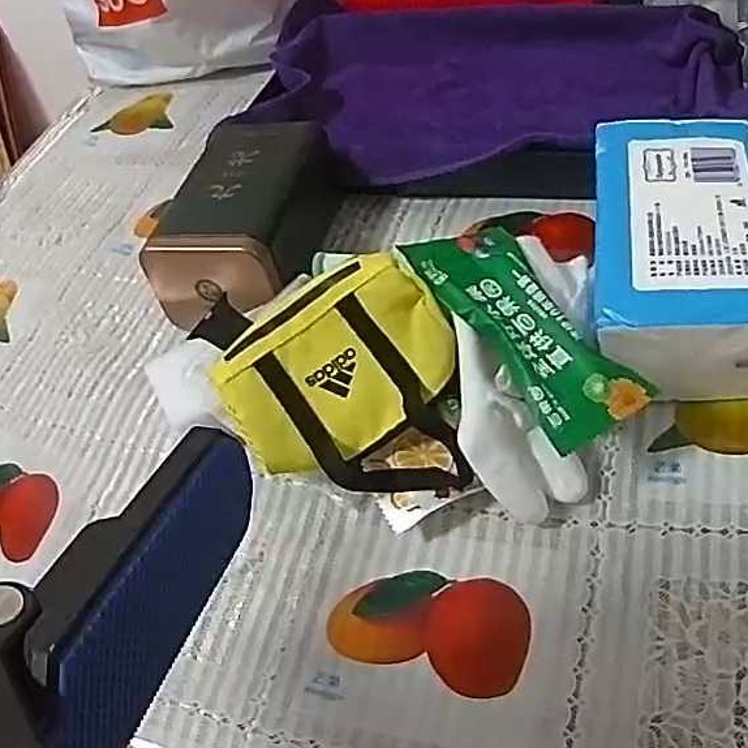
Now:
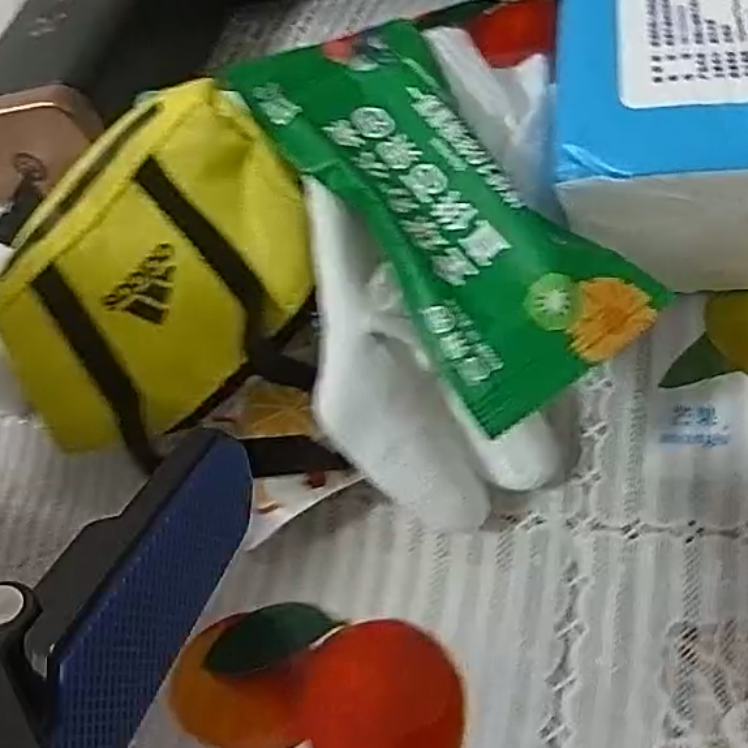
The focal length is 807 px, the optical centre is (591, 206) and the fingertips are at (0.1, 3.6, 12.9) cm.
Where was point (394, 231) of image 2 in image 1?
[510, 348]
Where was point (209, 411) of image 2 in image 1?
[374, 450]
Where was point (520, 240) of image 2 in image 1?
[578, 357]
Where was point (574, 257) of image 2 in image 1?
[606, 367]
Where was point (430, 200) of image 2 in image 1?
[527, 333]
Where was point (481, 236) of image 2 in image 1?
[557, 353]
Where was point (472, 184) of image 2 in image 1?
[551, 326]
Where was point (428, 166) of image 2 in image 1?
[525, 315]
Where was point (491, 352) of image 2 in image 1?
[564, 411]
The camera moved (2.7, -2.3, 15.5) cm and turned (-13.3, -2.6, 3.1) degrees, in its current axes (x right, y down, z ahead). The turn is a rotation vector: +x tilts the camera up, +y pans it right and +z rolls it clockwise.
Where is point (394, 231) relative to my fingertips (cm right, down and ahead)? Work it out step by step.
Match in image 1: (510, 348)
Lens distortion: small
Without the rotation = (510, 348) rotated by (13.3, 2.6, -3.1) degrees = (550, 162)
Disparity in x = 550 − 394 = 156 px
Pixels from centre = 550 − 591 = -41 px
Depth = (focal length × move right − pixels from centre × move ahead) ÷ disparity = (807 × 2.7 − (-41) × 15.5) ÷ 156 = (2178.9 − (-635.5)) ÷ 156 = 2814.4 ÷ 156 = 18.0 cm
Right of the camera = (x − centre x) × depth ÷ focal length = (394 − 591) × 18.0 ÷ 807 = -4.4 cm
Down from the camera = (y − centre y) × depth ÷ focal length = (231 − 206) × 18.0 ÷ 807 = 0.6 cm
Offset = (right, down, depth) − fingertips = (-4.4, 0.6, 18.0) − (0.1, 3.6, 12.9) = (-4.5, -3.0, 5.1) cm
Is that point where the fingertips would close? no
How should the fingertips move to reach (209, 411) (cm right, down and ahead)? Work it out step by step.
Match in image 1: (374, 450)
Lens distortion: too large to triangulate
Depth by eye ≈ 19.7 cm
Right of the camera ≈ -10.4 cm
Down from the camera ≈ 5.6 cm
Offset = (right, down, depth) − fingertips = (-10.4, 5.6, 19.7) − (0.1, 3.6, 12.9) = (-10.5, 2.0, 6.8) cm
Is that point where the fingertips would close? no
